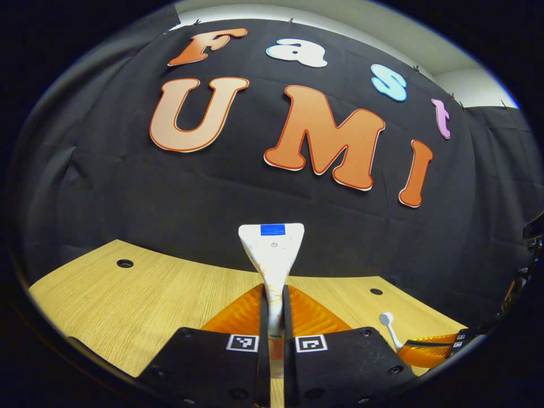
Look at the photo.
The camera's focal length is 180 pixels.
the toothpaste at <272, 255> distance from lens	0.13 m.
nearer the camera, the spot at pixel <243, 319> or the spot at pixel <254, 299>	The spot at pixel <243, 319>.
the spot at pixel <361, 228>/the spot at pixel <234, 297> farther from lens	The spot at pixel <361, 228>.
lens-to-spot at pixel <367, 177> distance	0.56 m.
